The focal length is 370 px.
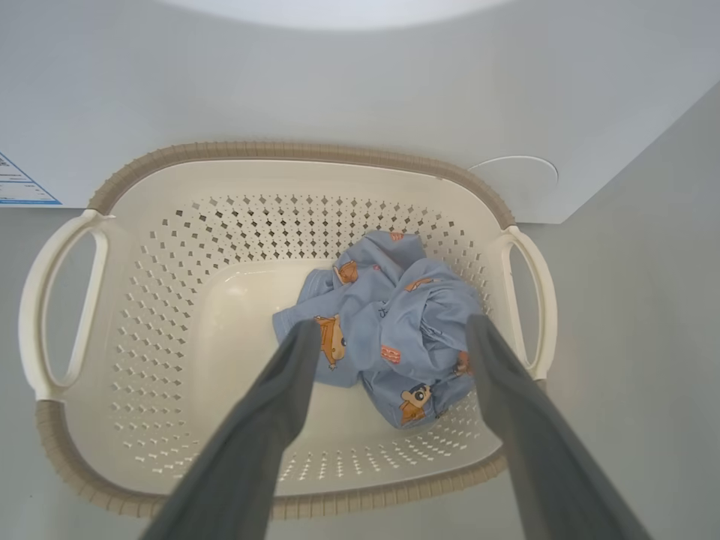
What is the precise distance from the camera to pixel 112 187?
0.241 m

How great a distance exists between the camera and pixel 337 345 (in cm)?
32.3

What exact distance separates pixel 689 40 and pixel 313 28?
22.0 cm

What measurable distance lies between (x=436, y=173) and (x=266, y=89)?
13.2cm

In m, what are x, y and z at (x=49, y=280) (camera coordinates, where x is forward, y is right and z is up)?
(0.205, -0.160, -0.006)

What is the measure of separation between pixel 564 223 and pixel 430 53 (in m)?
0.314

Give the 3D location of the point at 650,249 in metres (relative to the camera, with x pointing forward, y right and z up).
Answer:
(0.429, 0.371, 0.026)

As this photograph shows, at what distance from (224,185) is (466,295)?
0.196m

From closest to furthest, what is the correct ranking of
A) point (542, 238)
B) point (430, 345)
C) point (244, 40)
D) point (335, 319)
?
point (244, 40)
point (430, 345)
point (335, 319)
point (542, 238)

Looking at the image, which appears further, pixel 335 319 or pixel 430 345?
pixel 335 319

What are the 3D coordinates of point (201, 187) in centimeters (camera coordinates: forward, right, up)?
(28.2, -11.5, 6.0)

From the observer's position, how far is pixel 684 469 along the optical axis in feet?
1.089

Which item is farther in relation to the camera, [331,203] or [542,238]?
[542,238]

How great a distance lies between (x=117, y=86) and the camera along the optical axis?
23.0 centimetres

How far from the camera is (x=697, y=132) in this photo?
0.529 meters

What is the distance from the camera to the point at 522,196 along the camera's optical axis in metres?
0.351

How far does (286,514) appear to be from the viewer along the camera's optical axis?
192mm

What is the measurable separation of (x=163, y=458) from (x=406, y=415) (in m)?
0.168

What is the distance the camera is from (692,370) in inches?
14.66

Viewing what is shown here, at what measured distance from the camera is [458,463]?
0.219 metres

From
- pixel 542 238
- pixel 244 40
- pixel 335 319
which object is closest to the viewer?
pixel 244 40

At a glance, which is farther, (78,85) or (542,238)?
(542,238)

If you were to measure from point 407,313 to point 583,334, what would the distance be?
25.0 cm
